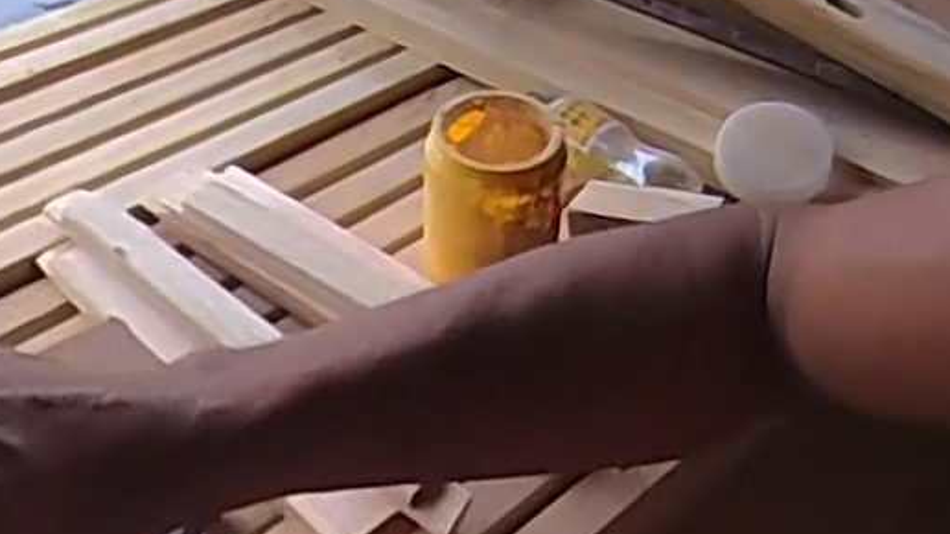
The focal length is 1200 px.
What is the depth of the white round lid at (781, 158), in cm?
94.3
